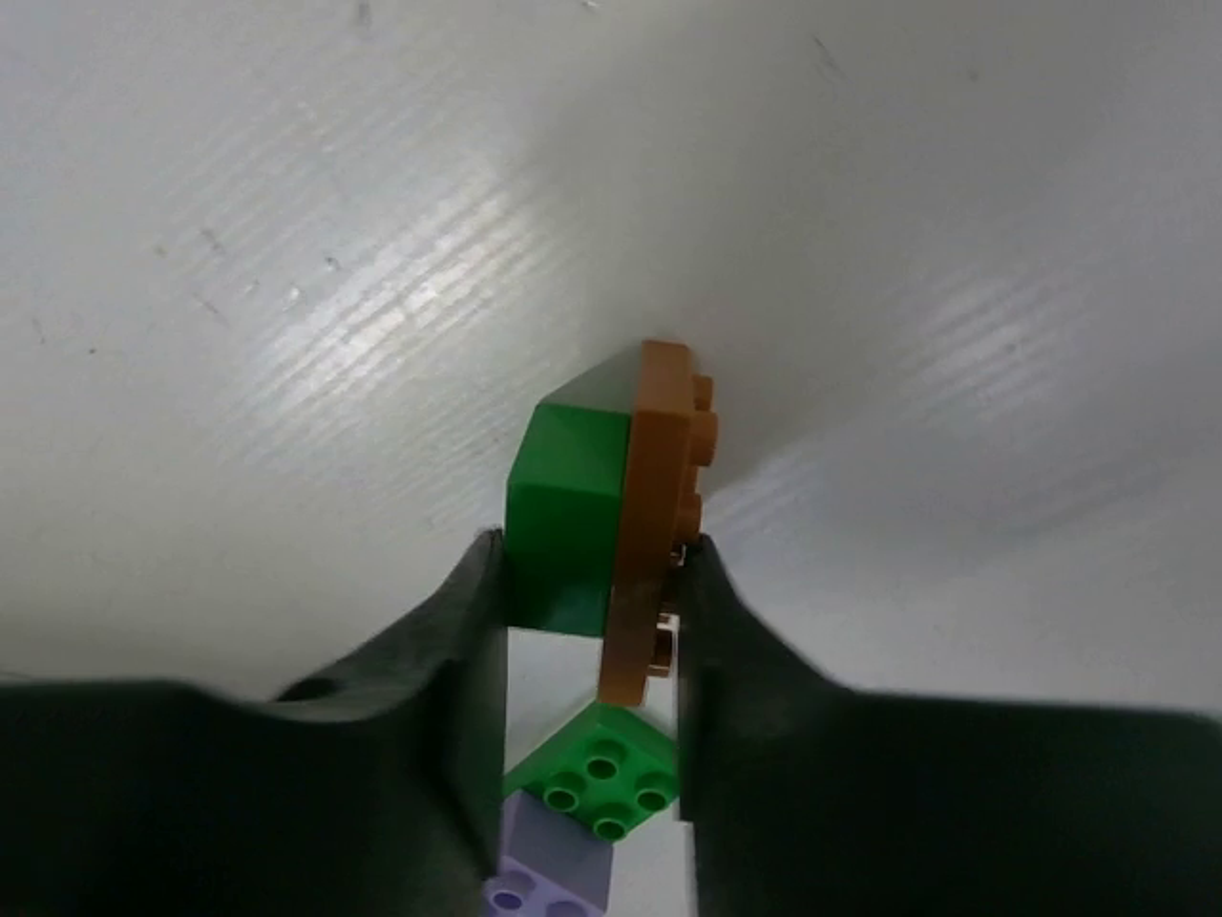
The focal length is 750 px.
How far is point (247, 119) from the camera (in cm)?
12.9
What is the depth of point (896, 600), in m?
0.166
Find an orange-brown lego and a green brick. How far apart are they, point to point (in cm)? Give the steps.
Orange-brown lego: pixel (673, 438), depth ≈ 11.7 cm
Green brick: pixel (566, 478), depth ≈ 12.4 cm
Difference across the image ≈ 1.8 cm
Depth difference = 12.4 - 11.7 = 0.7 cm
Total distance = √(difference across the image² + depth difference²) = √(1.8² + 0.7²) = 1.9 cm
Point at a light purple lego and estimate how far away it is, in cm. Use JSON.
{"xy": [554, 860], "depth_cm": 18.1}
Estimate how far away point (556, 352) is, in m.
0.145
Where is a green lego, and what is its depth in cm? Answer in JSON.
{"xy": [604, 772], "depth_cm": 18.5}
